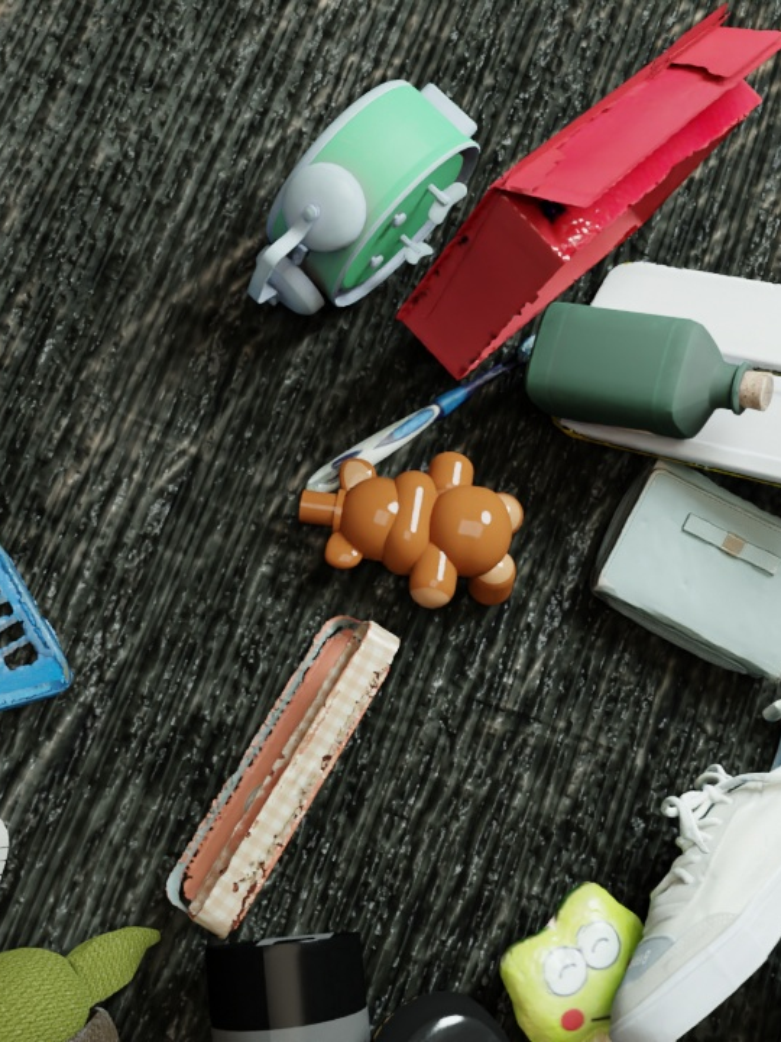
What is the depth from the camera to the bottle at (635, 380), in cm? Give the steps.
Opposite edges: (531, 350), (771, 393)
Real size parallel to the image plane ≈ 13.8 cm
Size in the image = √((771 - 531)² + (393 - 350)²) = 244 px
Focal length ≈ 1330 px
Distance from the camera = focal length × real size / size in the image = 1330 × 13.8 / 244 = 75.2 cm
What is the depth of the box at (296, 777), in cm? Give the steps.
Opposite edges: (371, 620), (193, 921)
Real size parallel to the image plane ≈ 19.1 cm
Size in the image = √((371 - 193)² + (921 - 620)²) = 350 px
Distance from the camera = focal length × real size / size in the image = 1330 × 19.1 / 350 = 72.6 cm
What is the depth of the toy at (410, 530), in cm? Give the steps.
Opposite edges: (297, 517), (523, 517)
Real size parallel to the image plane ≈ 13.1 cm
Size in the image = 523 - 297 = 226 px
Distance from the camera = focal length × real size / size in the image = 1330 × 13.1 / 226 = 77.1 cm
